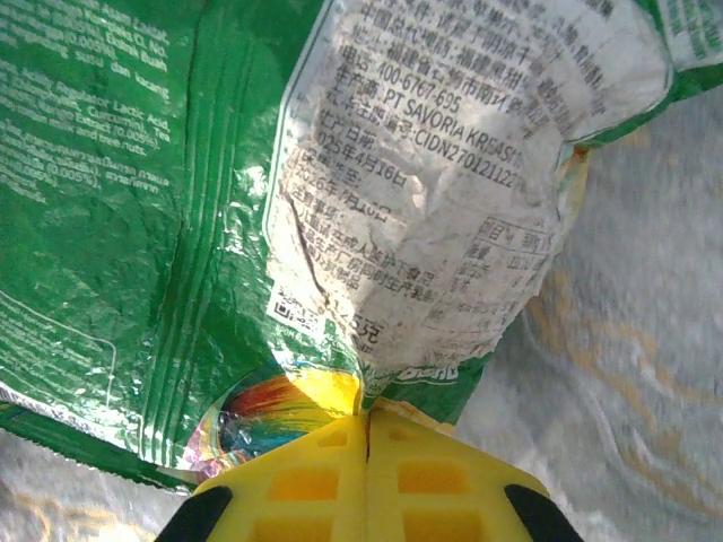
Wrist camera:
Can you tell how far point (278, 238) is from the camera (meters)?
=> 0.074 metres.
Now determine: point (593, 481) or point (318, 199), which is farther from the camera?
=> Point (593, 481).
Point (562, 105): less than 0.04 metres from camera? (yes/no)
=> No.
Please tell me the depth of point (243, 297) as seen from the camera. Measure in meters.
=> 0.083 metres.
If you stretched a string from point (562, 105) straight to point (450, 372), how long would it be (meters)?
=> 0.050 metres.
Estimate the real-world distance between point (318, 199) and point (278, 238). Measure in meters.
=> 0.011 metres.
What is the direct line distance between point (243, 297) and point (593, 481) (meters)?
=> 0.099 metres.
